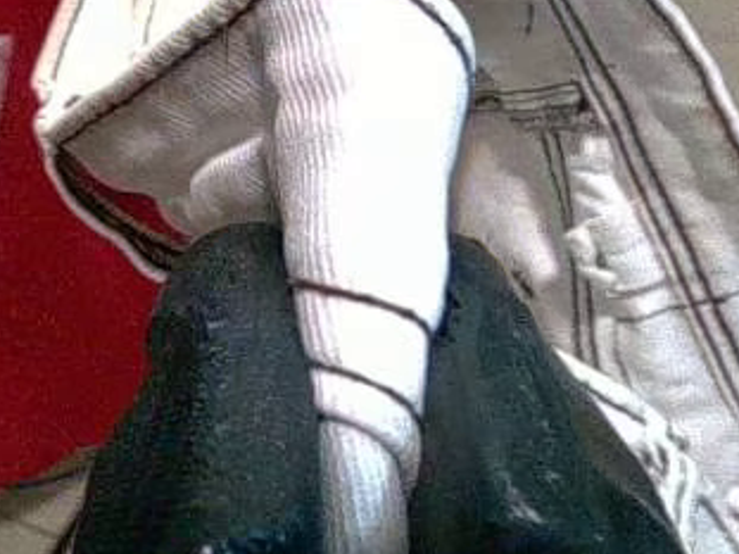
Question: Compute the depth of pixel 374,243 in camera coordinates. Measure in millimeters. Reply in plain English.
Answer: About 73 millimetres.

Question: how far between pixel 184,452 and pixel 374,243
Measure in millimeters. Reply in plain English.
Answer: Straight line: 22 millimetres.

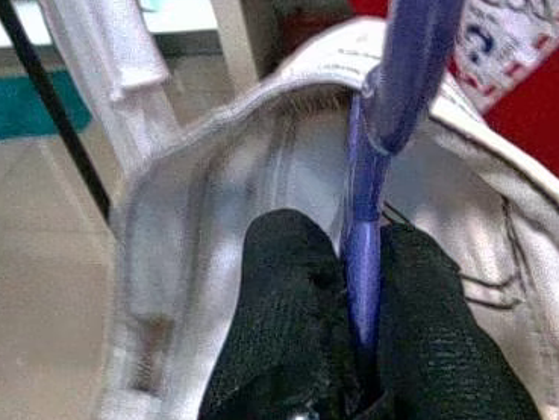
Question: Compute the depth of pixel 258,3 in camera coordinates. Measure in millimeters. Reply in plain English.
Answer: About 1247 millimetres.

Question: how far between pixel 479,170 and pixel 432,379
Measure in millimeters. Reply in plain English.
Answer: Straight line: 52 millimetres.

